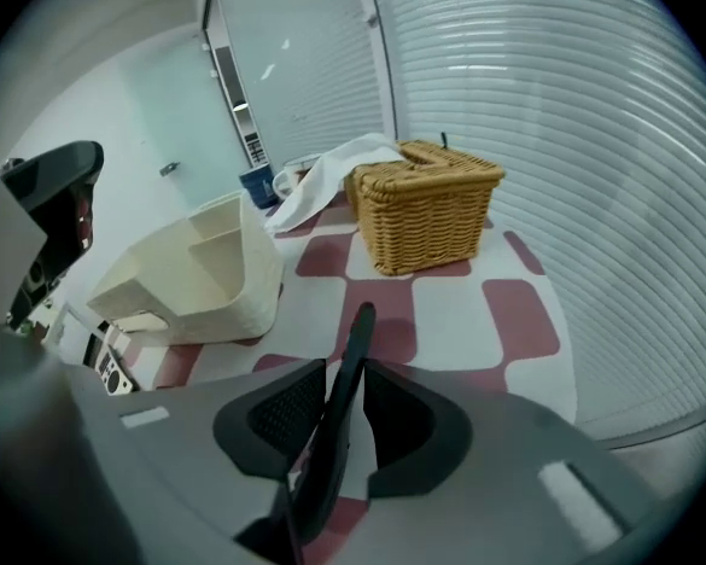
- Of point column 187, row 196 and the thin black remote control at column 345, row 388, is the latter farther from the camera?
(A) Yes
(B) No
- B
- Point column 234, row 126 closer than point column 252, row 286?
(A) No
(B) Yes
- A
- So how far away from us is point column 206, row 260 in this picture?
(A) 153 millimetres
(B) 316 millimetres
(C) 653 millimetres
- A
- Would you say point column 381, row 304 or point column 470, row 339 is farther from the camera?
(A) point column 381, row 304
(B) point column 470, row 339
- A
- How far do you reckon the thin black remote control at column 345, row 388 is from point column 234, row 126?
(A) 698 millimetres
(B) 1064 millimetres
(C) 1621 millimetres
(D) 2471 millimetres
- D
